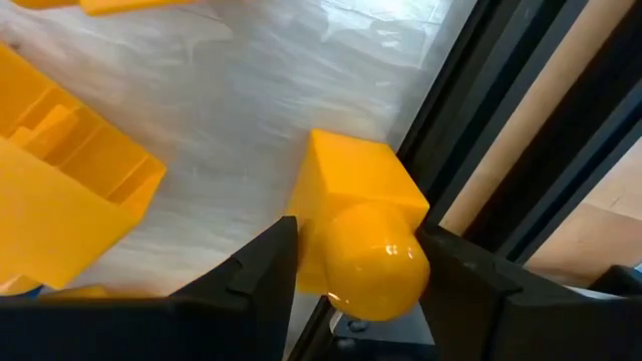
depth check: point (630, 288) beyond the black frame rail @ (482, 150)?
yes

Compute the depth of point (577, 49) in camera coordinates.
0.117 metres

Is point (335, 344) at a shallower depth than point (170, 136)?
no

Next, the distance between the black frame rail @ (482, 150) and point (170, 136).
0.114 metres

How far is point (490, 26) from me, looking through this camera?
0.106 metres

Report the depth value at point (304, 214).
0.107 metres

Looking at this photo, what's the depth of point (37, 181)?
0.082 metres

